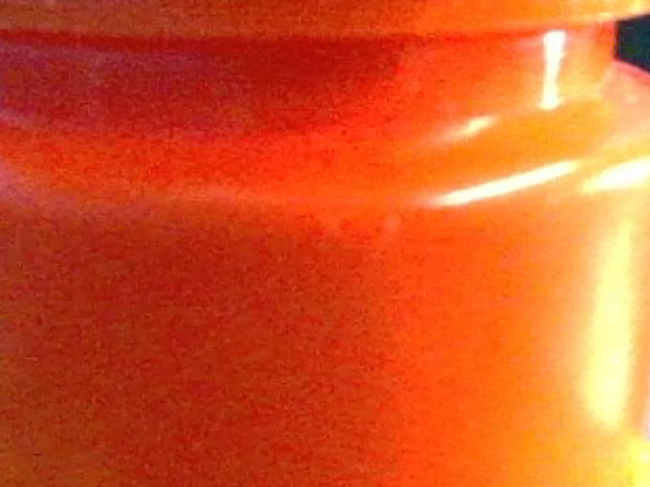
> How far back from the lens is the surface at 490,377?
Roughly 4.7 centimeters.
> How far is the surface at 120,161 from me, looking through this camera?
Roughly 4.3 centimeters.
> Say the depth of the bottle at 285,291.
Roughly 4.3 centimeters.
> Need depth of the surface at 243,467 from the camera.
Roughly 4.7 centimeters.
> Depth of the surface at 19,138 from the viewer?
Roughly 4.6 centimeters.
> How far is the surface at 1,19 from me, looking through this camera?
Roughly 4.4 centimeters.
